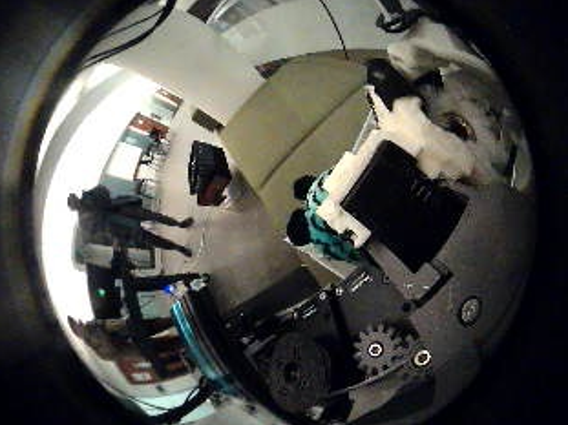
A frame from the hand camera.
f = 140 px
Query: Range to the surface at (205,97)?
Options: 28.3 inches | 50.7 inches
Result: 28.3 inches
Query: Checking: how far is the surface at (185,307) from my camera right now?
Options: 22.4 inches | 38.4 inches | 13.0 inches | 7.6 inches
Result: 7.6 inches
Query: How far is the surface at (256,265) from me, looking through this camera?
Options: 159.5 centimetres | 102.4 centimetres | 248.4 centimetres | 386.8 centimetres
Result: 102.4 centimetres
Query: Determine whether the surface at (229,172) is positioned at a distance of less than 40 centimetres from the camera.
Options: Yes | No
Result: No
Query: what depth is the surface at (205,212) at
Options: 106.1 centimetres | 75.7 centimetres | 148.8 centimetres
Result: 148.8 centimetres
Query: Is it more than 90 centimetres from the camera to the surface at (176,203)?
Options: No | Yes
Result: Yes
